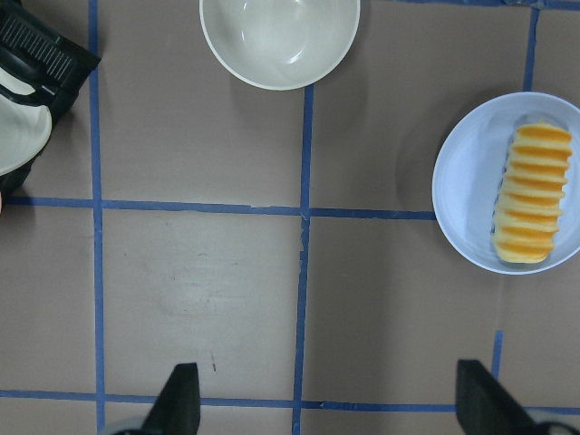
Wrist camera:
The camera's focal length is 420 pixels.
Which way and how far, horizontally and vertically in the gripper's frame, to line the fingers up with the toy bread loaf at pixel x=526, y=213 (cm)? right 23.5 cm; up 3.1 cm
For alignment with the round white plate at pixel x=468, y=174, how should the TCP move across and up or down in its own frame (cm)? right 18.6 cm; up 7.2 cm
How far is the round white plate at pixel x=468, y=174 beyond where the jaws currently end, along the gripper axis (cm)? roughly 33.3 cm
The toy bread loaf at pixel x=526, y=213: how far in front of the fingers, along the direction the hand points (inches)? roughly 11.6 in
